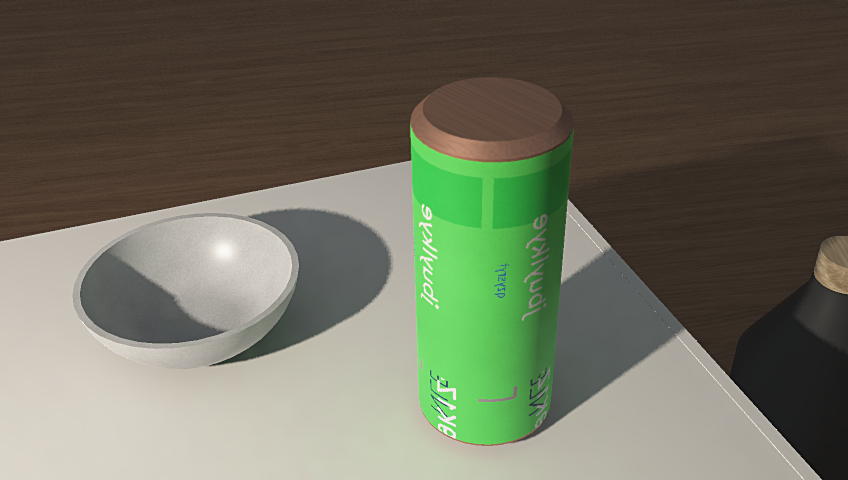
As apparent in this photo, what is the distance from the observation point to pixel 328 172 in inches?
45.55

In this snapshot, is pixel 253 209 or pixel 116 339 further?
pixel 253 209

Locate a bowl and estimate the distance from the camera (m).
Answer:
(187, 289), 0.435 m

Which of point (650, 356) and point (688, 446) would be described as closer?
point (688, 446)

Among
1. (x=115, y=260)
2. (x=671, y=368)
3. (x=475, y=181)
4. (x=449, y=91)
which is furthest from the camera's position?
(x=115, y=260)

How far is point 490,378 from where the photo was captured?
33.3 cm

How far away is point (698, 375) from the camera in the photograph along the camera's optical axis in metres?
0.389

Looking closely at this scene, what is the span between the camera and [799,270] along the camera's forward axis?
38.43 inches

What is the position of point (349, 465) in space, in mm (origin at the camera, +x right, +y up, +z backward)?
(-28, -86, -353)

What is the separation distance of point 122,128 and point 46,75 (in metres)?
0.236

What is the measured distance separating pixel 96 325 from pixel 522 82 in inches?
7.72

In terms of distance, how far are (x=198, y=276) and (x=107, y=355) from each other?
57 mm

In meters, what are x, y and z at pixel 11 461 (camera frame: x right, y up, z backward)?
(-0.159, -0.085, -0.357)

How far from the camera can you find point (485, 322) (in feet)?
1.045

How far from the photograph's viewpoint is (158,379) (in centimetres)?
39.3

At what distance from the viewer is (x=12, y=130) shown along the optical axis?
4.143 ft

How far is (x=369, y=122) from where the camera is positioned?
4.141ft

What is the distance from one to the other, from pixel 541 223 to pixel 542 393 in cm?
8.2
